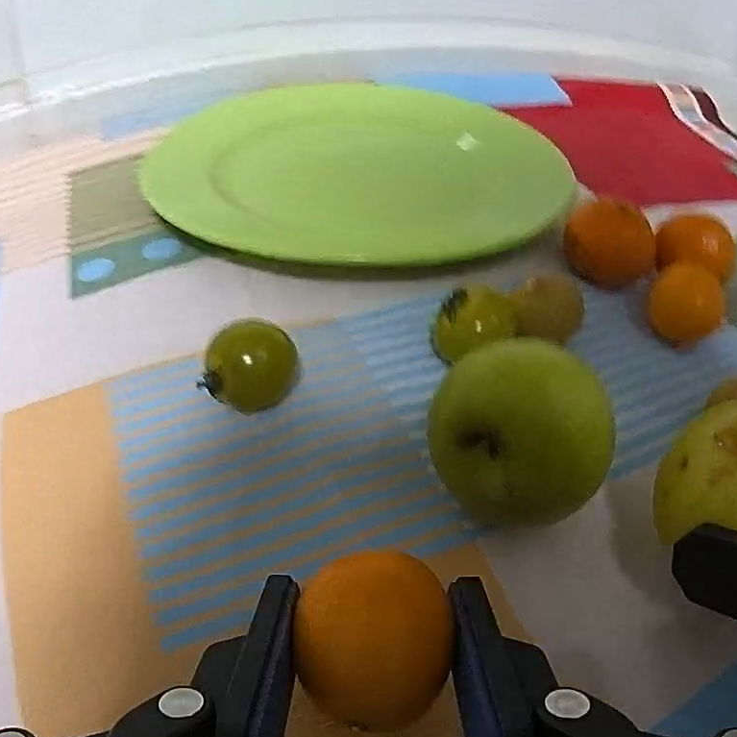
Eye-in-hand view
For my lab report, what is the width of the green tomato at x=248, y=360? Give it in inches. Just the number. 1.1
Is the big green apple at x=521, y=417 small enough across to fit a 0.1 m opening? Yes.
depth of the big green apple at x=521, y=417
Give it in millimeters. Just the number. 130
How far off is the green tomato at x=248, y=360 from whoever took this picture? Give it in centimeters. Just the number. 16.8
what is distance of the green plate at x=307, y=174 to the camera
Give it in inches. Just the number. 10.9
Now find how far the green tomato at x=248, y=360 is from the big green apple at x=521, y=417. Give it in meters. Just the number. 0.081
